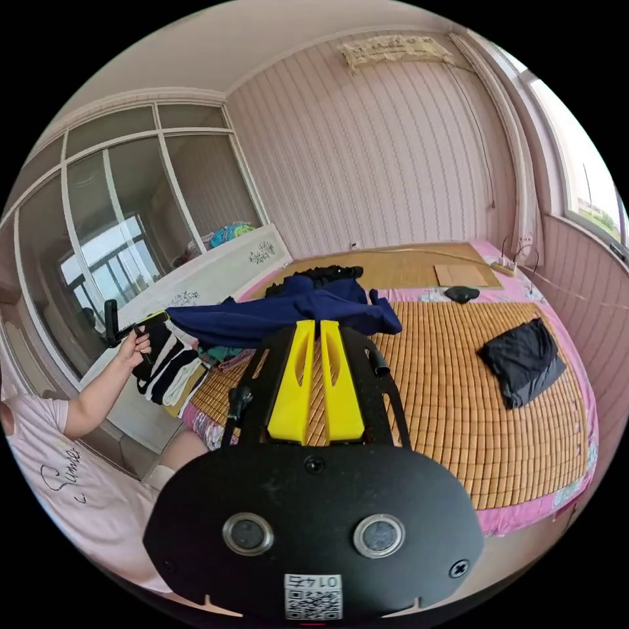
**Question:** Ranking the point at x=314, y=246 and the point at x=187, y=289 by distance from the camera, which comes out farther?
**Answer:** point at x=314, y=246

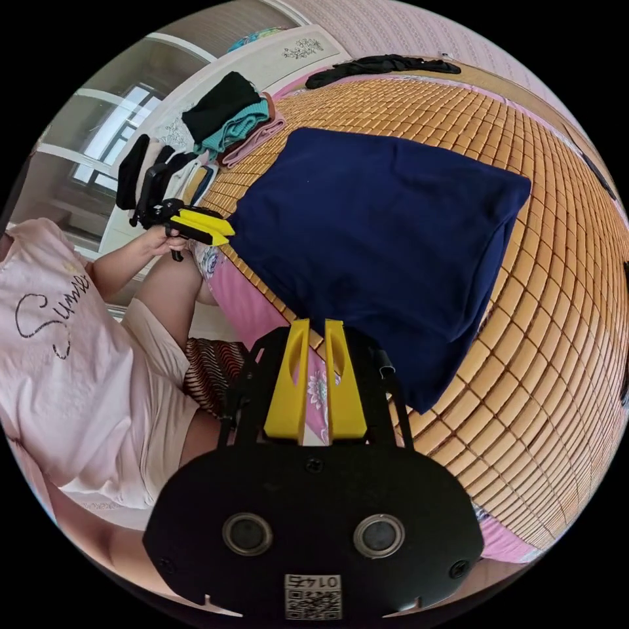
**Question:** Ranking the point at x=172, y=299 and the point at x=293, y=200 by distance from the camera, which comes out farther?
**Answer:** point at x=172, y=299

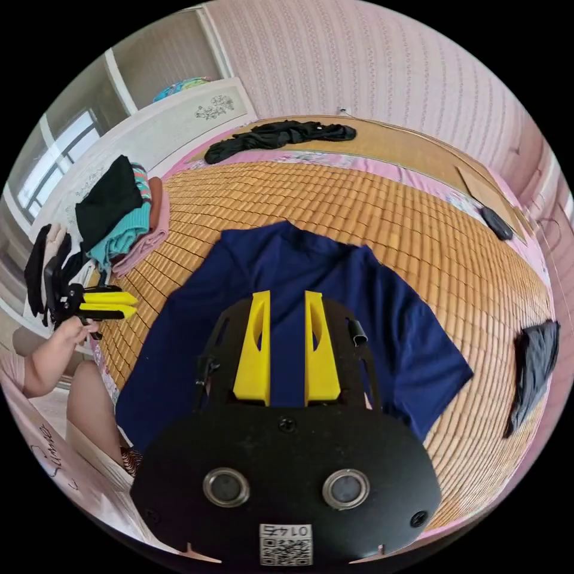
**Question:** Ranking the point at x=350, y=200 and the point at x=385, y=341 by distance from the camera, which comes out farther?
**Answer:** point at x=350, y=200

